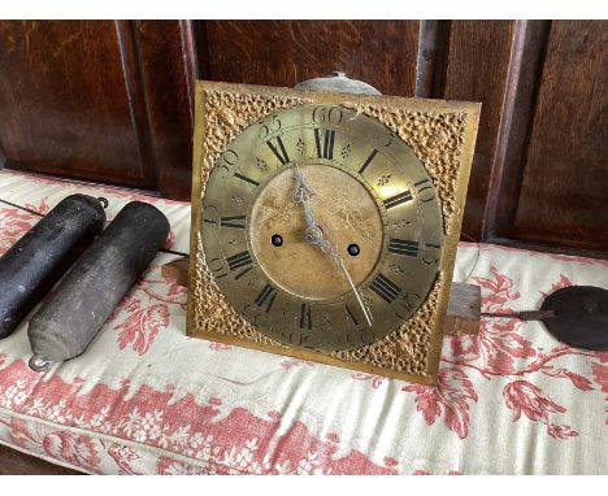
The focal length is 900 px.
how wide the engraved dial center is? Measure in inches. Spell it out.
Five inches
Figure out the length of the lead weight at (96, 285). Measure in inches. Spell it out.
Nine inches
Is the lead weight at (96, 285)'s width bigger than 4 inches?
No
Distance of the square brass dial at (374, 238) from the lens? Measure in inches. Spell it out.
Thirty-five inches
